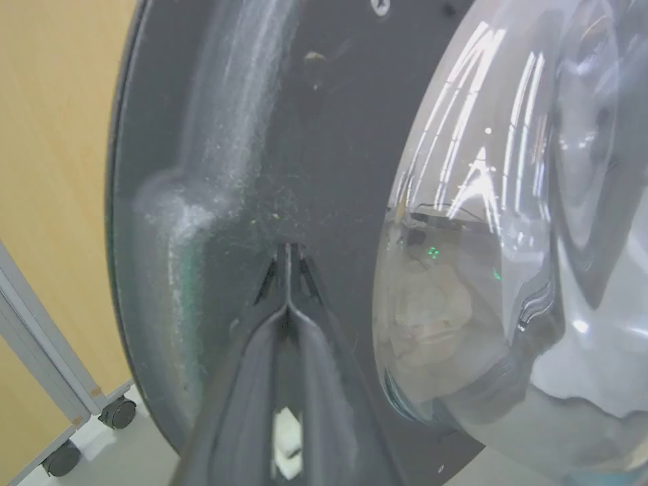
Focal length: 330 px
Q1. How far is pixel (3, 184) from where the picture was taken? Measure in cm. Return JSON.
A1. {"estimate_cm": 38.6}

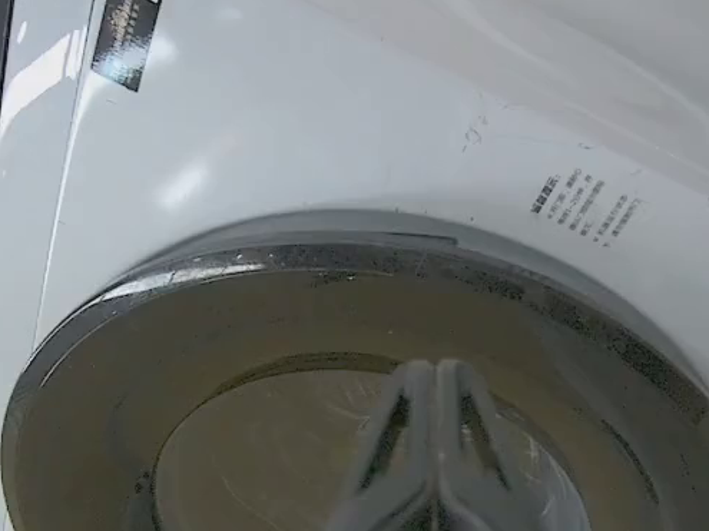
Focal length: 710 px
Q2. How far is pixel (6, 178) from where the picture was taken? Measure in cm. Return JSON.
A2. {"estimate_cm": 40.6}

